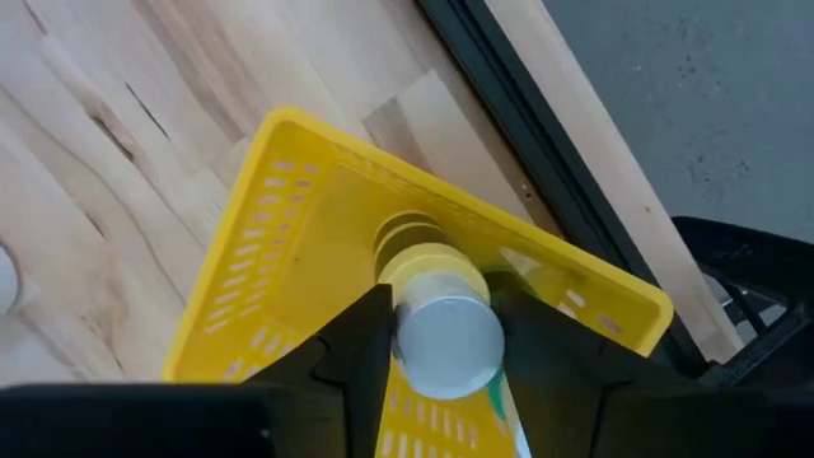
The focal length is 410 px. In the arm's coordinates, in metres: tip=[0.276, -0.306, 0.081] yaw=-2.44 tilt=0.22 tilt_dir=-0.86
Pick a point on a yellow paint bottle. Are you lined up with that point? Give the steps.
Yellow paint bottle: at (439, 323)
Where the gripper would land: (447, 302)
Error right in the image: about -0.003 m
Error up in the image: about 0.001 m
Image right, in the arm's axes = (cos(yaw), sin(yaw)) = (cos(-2.44), sin(-2.44)) = (-0.764, -0.645)
Image up, in the arm's axes = (-sin(yaw), cos(yaw)) = (0.645, -0.764)
Move = error right * image right + error up * image up = -0.003 * (-0.764, -0.645) + 0.001 * (0.645, -0.764) = (0.003, 0.001) m
New position = tip + move = (0.276, -0.306) + (0.003, 0.001) = (0.279, -0.305) m
Length of the move = sqrt(0.003^2 + 0.001^2) = 0.003 m
Lined up (within 0.02 m)? 0.003 < 0.02, so yes
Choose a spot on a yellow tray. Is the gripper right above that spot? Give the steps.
Yellow tray: at (256, 242)
Where the gripper would land: (447, 302)
Error right in the image: about -0.069 m
Error up in the image: about 0.008 m
Image right, in the arm's axes = (cos(yaw), sin(yaw)) = (cos(-2.44), sin(-2.44)) = (-0.764, -0.645)
Image up, in the arm's axes = (-sin(yaw), cos(yaw)) = (0.645, -0.764)
Move = error right * image right + error up * image up = -0.069 * (-0.764, -0.645) + 0.008 * (0.645, -0.764) = (0.058, 0.038) m
New position = tip + move = (0.276, -0.306) + (0.058, 0.038) = (0.334, -0.268) m
Length of the move = sqrt(0.058^2 + 0.038^2) = 0.069 m
Lined up (within 0.02 m)? 0.069 >= 0.02, so no
